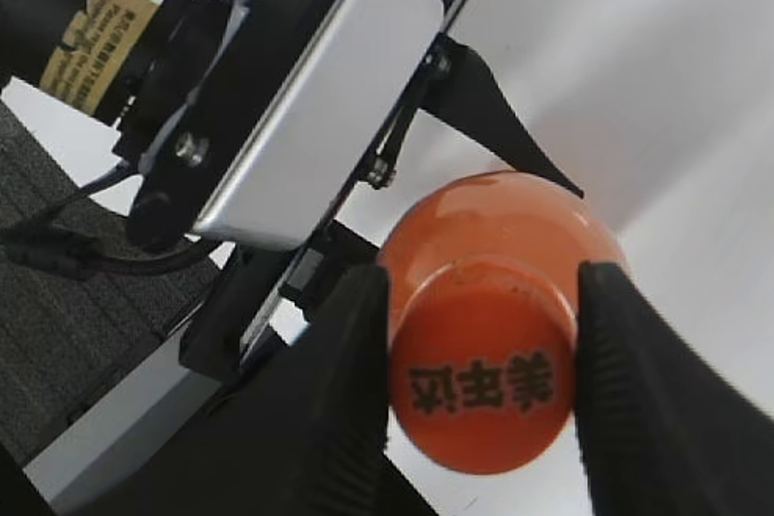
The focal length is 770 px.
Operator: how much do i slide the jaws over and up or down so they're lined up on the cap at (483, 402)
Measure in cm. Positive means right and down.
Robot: (-0.1, 0.6)
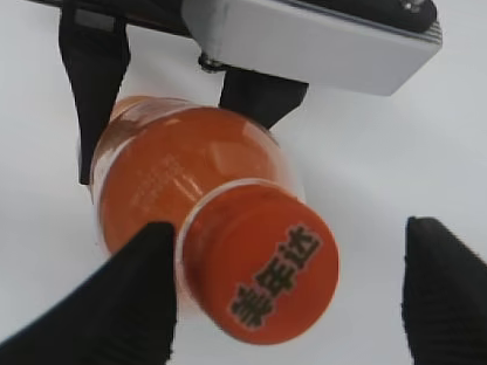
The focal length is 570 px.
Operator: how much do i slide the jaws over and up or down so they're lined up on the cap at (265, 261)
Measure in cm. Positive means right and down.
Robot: (-0.6, -0.8)
